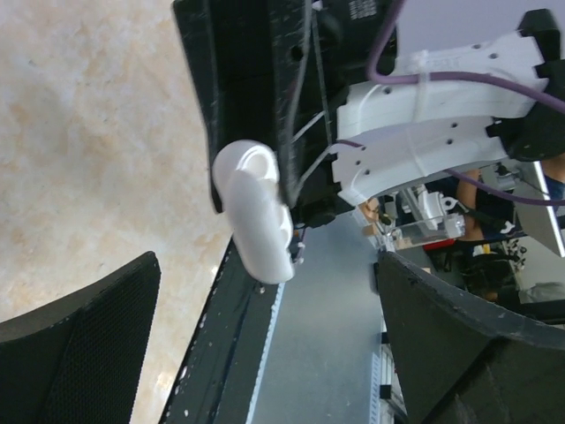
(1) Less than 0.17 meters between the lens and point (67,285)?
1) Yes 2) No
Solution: 2)
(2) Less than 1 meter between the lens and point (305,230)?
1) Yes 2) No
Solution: 1)
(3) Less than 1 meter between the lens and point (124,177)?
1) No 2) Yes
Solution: 2)
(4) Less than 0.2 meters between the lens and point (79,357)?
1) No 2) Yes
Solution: 2)
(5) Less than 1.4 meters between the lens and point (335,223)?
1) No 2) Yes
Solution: 2)
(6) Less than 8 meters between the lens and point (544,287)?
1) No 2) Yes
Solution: 2)
